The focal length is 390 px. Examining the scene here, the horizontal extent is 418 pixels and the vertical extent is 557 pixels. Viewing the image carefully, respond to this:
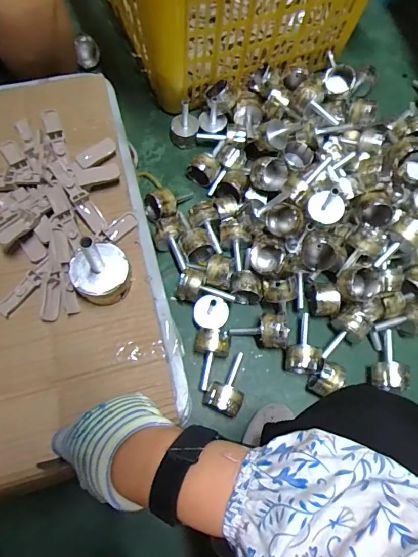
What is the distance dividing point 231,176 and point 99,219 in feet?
1.32

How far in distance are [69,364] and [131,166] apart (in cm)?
27.3

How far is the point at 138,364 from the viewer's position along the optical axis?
43.5 cm

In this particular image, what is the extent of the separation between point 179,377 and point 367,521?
0.840 feet

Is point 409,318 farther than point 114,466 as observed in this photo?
Yes

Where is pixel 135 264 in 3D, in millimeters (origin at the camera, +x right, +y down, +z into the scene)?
(-87, -17, 470)

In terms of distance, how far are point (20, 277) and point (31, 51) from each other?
32.6 cm

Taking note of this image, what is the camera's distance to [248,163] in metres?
0.83

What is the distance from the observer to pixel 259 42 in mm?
819

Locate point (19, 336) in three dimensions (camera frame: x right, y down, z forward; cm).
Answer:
(-21.1, 6.5, 44.1)

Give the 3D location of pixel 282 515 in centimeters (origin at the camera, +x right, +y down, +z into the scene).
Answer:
(4.3, 13.8, 22.9)

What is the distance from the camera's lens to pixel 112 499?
0.29 meters

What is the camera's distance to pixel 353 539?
219 mm

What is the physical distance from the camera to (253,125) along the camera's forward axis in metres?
0.85

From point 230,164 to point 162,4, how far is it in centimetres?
30.6

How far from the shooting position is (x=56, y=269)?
1.460 ft

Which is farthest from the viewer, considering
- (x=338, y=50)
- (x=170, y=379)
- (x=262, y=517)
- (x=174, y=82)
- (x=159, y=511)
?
(x=338, y=50)

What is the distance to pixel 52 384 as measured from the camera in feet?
1.39

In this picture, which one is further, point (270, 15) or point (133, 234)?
point (270, 15)

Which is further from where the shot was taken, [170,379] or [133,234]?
[133,234]

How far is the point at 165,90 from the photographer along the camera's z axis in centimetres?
86.8

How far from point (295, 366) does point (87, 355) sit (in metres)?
0.40

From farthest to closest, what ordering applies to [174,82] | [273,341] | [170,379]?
1. [174,82]
2. [273,341]
3. [170,379]
